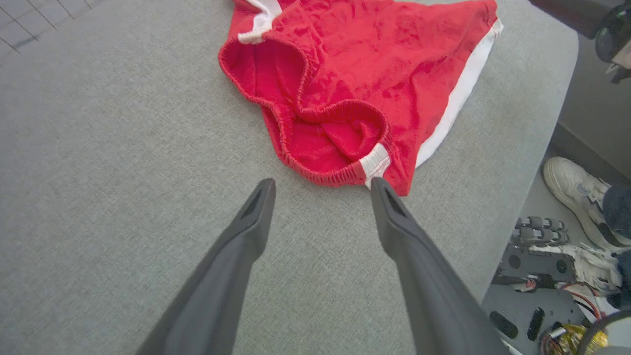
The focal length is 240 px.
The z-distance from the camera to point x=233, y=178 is 7.3 inches.
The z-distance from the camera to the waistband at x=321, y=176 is 6.8 inches.
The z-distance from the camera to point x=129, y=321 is 5.7 inches.
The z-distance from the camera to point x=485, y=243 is 8.4 inches.
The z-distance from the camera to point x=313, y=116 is 7.4 inches.
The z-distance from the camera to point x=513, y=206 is 9.1 inches.
